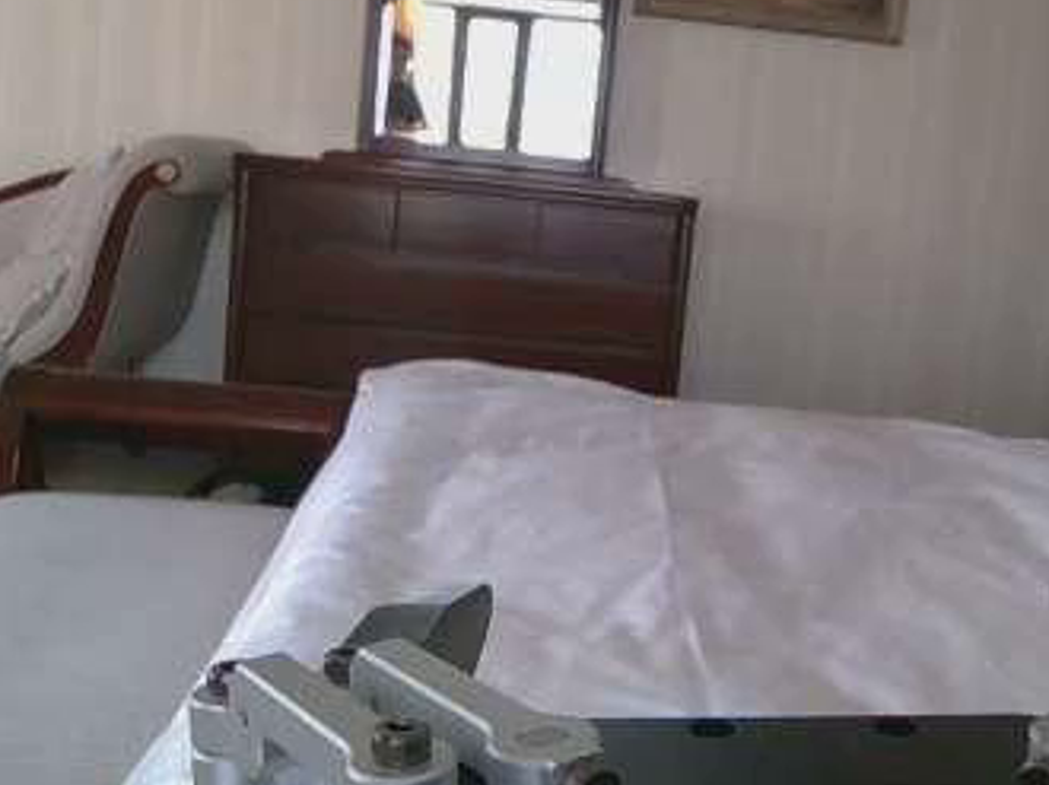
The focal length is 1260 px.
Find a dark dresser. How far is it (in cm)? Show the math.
Pixel: (370, 259)
Endpoints: (232, 262), (685, 298)
Size in pixels = sqrt((685 - 232)^2 + (298 - 262)^2) = 454 px
Real size ≈ 112.6 cm
Depth = focal length * real size / size in pixels = 1260 * 112.6 / 454 = 312.5 cm
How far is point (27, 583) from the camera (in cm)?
127.7
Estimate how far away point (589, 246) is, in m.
3.191
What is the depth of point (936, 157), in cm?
376.3
